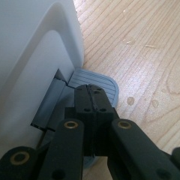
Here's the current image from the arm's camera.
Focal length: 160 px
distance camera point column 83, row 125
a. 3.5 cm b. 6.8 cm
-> b.
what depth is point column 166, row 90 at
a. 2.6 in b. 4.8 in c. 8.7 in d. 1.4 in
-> b.
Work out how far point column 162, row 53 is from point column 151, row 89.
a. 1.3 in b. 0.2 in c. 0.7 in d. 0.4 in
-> a.
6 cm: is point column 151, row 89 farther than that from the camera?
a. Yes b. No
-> a.
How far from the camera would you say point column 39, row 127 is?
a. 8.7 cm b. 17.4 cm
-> a.
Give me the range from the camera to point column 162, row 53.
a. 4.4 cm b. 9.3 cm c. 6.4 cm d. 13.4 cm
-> d.
